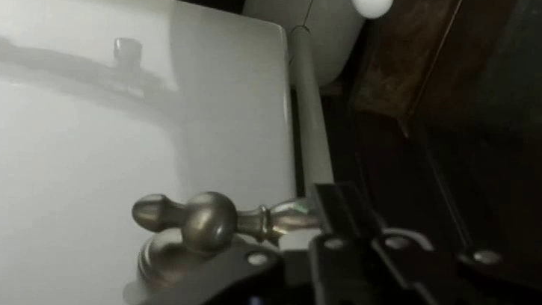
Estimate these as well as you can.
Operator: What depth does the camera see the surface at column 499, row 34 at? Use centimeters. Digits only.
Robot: 67.5
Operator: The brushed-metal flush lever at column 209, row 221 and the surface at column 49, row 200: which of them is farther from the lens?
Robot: surface at column 49, row 200
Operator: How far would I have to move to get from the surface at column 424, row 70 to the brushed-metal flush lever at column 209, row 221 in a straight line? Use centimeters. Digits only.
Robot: 58.8
